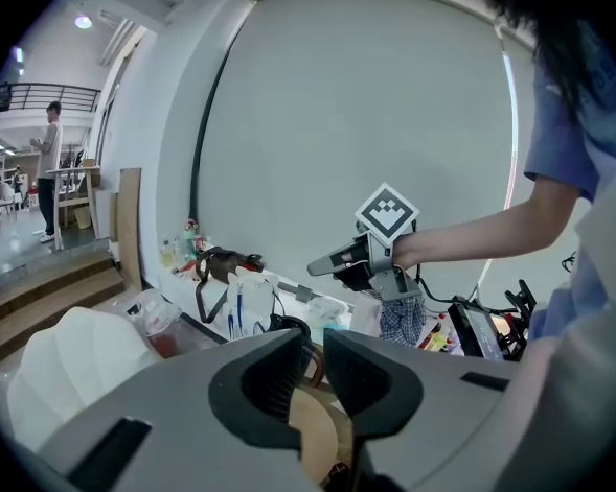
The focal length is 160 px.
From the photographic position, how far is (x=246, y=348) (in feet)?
0.248

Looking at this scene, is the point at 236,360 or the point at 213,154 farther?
the point at 213,154

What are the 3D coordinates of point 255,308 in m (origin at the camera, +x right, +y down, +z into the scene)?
(-0.236, 0.281, 0.665)

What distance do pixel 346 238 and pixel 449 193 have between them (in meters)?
0.470

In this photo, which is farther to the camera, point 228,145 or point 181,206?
point 181,206

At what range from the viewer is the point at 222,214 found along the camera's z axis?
875 mm

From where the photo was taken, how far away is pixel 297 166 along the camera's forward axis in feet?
2.180

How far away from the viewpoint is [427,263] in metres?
0.574

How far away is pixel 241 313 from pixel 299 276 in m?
0.337

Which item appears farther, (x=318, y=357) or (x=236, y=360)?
(x=318, y=357)

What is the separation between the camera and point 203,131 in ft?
2.589

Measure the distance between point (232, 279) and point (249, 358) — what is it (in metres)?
0.662

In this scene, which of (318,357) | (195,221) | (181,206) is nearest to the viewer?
(318,357)

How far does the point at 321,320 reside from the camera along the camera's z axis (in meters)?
0.656

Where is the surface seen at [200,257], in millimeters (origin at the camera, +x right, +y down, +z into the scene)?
(-583, 60, 766)

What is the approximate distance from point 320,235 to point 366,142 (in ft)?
1.438

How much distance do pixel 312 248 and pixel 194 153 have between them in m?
0.977

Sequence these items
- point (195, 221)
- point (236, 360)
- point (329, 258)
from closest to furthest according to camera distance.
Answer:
point (236, 360), point (329, 258), point (195, 221)

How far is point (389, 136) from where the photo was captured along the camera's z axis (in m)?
0.513

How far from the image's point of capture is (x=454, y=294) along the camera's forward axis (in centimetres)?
55.4

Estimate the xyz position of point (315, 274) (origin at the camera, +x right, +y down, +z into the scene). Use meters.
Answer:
(0.013, 0.049, 0.270)

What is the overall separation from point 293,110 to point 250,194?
46.3 cm

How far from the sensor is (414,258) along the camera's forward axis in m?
0.206
